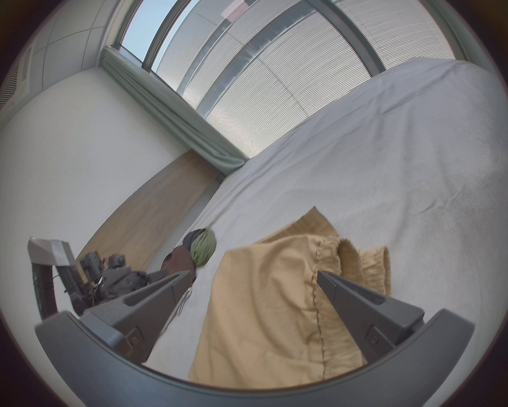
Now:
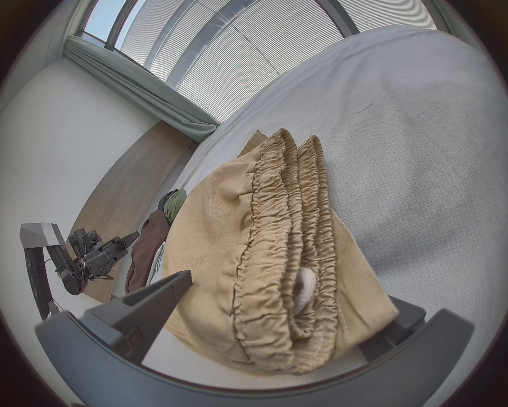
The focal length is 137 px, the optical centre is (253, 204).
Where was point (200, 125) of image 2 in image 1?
[228, 159]
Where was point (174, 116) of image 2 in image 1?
[204, 147]
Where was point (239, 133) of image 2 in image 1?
[277, 184]
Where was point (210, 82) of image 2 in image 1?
[241, 118]
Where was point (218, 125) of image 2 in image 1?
[247, 160]
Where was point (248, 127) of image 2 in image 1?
[287, 180]
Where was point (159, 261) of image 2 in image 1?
[183, 305]
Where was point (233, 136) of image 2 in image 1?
[270, 186]
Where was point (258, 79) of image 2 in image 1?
[288, 118]
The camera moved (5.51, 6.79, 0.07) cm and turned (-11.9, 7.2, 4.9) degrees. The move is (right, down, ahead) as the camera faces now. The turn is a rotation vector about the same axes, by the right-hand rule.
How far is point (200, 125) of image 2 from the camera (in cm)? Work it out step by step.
Match in image 1: (228, 159)
Lens distortion: too large to triangulate
Depth by eye ≈ 106.0 cm
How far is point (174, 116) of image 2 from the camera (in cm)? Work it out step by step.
Match in image 1: (204, 147)
Lens distortion: too large to triangulate
Depth by eye ≈ 97.0 cm
